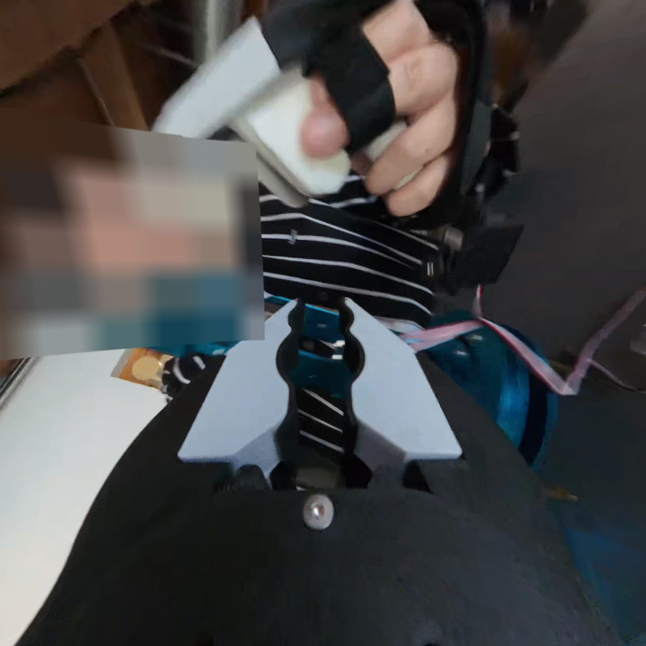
**Question:** From this vantage point, how far off is the small gold disc located at [146, 367], in millimetres?
**Answer:** 254 mm

**Question:** Which object, pixel [366, 289] or the white handle located at [297, 146], has more distance to the camera?
**Answer:** Pixel [366, 289]

**Question:** Pixel [338, 20]: more than 70 mm from the lens or not?
**Answer:** Yes

**Question:** In this picture, how far from the camera is pixel [406, 105], in millimetres?
**Answer:** 123 mm

**Question:** Estimate the true distance between the small gold disc located at [146, 367] and pixel [338, 20]. (Unit: millimetres)
**Answer:** 276 mm

**Question:** Give me the range from the camera to pixel [210, 431]. (Unit: millimetres)
**Answer:** 69 mm

**Question:** Can you tell me whether pixel [282, 14] or pixel [81, 106] is closer to the camera?
**Answer:** Pixel [282, 14]

